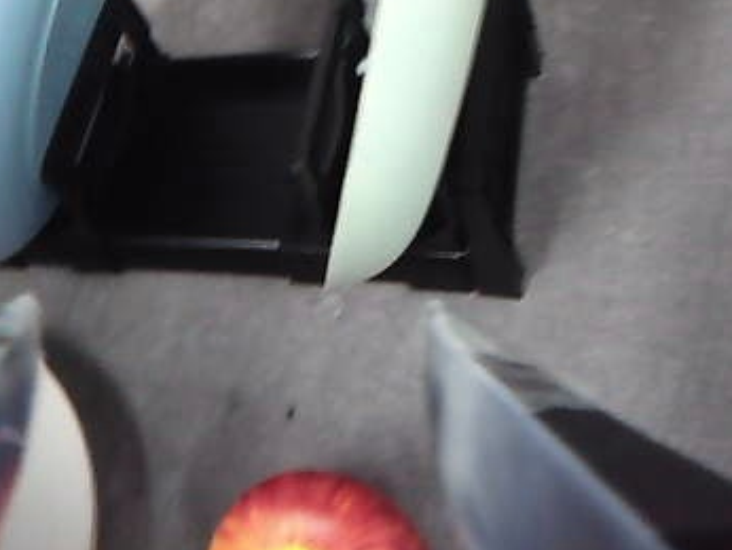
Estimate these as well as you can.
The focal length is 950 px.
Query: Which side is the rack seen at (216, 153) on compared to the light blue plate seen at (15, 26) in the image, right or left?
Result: Right.
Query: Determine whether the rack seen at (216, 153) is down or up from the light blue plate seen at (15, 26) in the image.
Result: Down.
